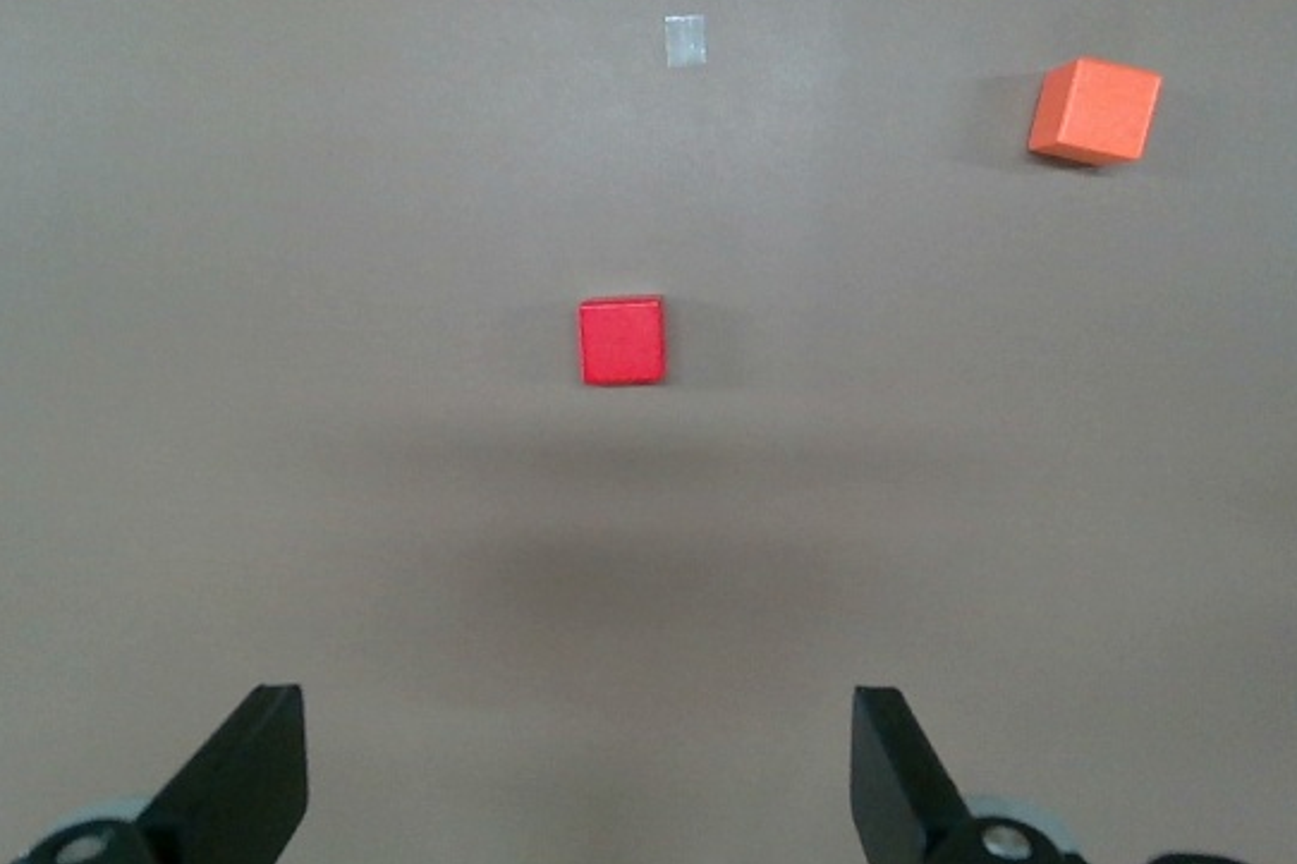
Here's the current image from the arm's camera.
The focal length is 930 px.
i need the depth for the red block seen at 618,329
Use centimetres. Return JSON.
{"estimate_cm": 54.6}

Does the orange block seen at 1097,106 fit in 15 cm of space side to side? Return JSON.
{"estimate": true}

What would you say the width of the red block seen at 618,329 is (centimetres)? Return JSON.
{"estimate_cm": 4.9}

i need the depth for the small pale scrap
Use centimetres. Return JSON.
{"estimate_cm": 56.4}

